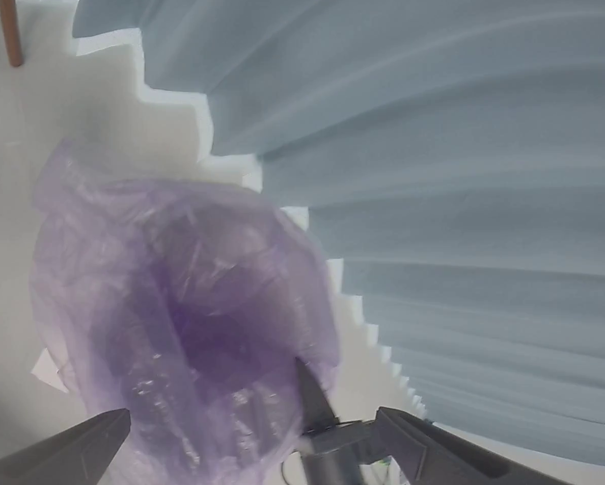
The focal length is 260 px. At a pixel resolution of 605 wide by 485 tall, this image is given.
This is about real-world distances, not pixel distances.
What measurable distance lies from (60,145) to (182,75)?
26.7cm

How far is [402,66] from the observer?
29.7 centimetres

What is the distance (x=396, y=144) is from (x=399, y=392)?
1.467 meters

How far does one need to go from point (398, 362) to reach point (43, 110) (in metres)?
1.564

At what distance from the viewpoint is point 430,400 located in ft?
4.811

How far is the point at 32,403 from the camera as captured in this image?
25.3 centimetres

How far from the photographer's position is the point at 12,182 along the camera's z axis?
0.909 ft

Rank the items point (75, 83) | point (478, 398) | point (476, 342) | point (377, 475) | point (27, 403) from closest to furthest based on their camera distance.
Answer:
point (27, 403) → point (75, 83) → point (476, 342) → point (478, 398) → point (377, 475)

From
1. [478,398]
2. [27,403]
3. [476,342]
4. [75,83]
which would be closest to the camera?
[27,403]

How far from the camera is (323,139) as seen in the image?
0.500 m

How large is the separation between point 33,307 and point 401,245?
733 mm

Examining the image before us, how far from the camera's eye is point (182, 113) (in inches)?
20.96

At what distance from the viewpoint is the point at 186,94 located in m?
0.522

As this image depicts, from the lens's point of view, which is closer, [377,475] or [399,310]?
[399,310]

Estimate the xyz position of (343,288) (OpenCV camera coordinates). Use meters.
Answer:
(0.138, 0.149, 0.876)

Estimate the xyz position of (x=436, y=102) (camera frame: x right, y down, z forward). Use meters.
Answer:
(0.202, -0.208, 0.364)

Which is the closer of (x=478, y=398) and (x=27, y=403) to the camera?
(x=27, y=403)

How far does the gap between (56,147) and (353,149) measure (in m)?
0.529

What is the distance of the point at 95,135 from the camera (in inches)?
15.45

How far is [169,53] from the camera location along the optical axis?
0.380 meters

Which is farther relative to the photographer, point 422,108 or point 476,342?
point 476,342

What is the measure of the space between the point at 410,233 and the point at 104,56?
2.447ft

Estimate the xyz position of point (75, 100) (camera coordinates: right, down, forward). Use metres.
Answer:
(-0.407, -0.293, 0.361)
